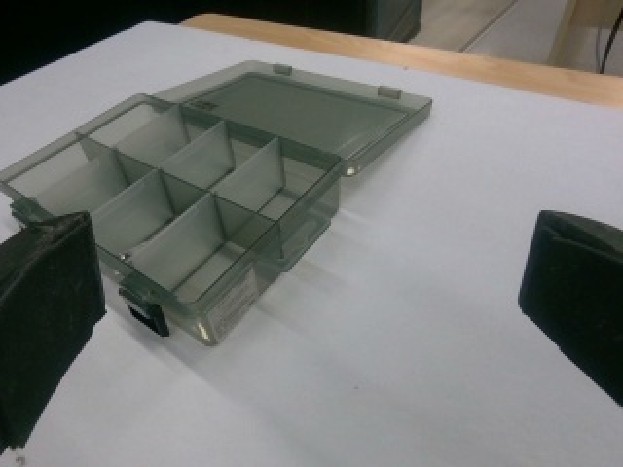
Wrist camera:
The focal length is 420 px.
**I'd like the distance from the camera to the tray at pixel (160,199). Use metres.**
0.270 metres.

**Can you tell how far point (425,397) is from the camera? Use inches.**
7.6 inches.

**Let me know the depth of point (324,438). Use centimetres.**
18.2 centimetres.

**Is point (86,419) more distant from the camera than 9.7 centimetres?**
Yep.

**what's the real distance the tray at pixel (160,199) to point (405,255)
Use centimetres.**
15.9 centimetres.

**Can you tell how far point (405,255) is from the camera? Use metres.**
0.253 metres.

